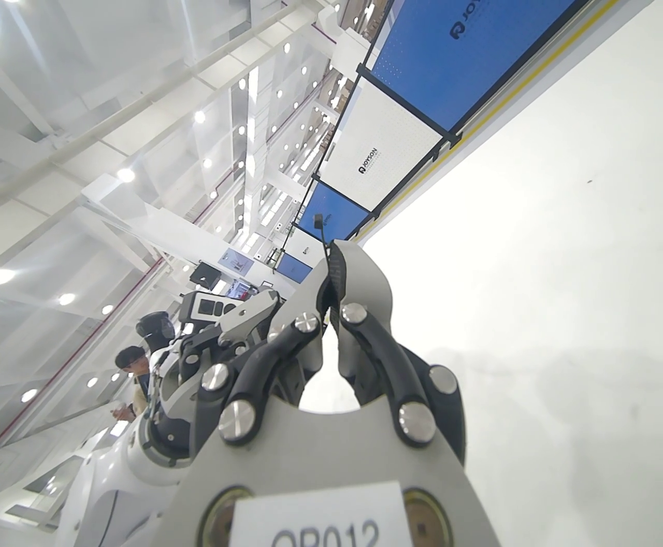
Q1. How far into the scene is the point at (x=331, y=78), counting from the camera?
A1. 647.2 cm.

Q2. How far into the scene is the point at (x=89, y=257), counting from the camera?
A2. 403.7 cm.

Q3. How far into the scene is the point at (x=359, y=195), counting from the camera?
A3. 329.9 cm.

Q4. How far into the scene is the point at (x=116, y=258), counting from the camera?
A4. 453.1 cm.

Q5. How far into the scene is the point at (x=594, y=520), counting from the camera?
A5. 10.6 cm.

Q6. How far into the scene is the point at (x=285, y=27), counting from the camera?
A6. 487.9 cm.

